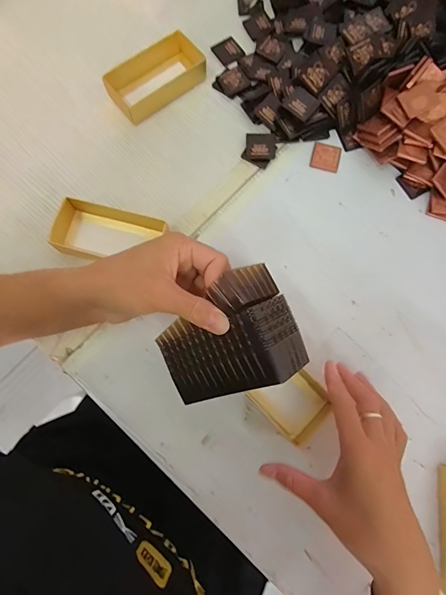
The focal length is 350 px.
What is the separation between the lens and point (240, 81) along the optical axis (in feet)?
1.452

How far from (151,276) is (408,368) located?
0.978 ft

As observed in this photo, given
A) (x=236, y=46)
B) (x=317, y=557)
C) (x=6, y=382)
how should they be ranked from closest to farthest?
(x=317, y=557), (x=236, y=46), (x=6, y=382)

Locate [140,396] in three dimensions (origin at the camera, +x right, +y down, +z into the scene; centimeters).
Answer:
(-8.6, 10.4, 36.4)

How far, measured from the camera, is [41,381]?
113.3 cm

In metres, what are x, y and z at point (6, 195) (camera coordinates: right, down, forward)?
(-0.263, -0.124, 0.425)

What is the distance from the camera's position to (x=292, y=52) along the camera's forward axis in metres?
0.448

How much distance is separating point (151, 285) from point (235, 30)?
415 millimetres

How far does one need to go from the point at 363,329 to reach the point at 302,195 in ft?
0.564

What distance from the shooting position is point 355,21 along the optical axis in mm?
433

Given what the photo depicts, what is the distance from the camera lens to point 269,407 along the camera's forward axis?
360 mm

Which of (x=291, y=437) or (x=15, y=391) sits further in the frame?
(x=15, y=391)

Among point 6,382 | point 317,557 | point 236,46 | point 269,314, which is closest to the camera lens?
point 269,314

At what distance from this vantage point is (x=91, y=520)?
27.8cm

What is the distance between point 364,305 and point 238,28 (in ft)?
1.318

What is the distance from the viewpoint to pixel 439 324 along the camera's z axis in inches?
15.25

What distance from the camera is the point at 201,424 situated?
35.7 cm

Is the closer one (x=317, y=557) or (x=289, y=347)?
(x=289, y=347)

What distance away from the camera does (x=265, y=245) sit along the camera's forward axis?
402 mm

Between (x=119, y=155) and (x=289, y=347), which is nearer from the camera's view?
(x=289, y=347)

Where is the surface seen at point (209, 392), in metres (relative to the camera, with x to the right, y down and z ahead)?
(-0.011, 0.078, 0.285)

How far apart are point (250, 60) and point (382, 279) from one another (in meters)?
0.325

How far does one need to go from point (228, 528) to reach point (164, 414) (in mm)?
124
